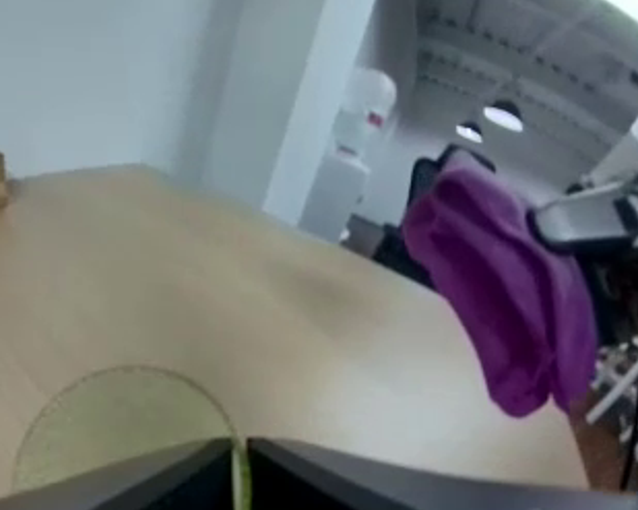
Query: Which has more distance from the camera: the point at (395,376) or the point at (126,403)?
Result: The point at (395,376) sits farther back.
Query: Is the mug at (116,422) less than 20 cm out from the lens? Return a boolean.
Result: true
Query: Which is the more distant of the point at (385,492) and the point at (44,106)?
Result: The point at (44,106) is more distant.
Query: Can you measure the point at (13,238) to the mug at (116,422) (centimetres)? Roughly is fine.
Result: Just about 35 cm.
Query: Is the point at (285,436) more in the foreground than the point at (13,238)? Return a boolean.
Result: true
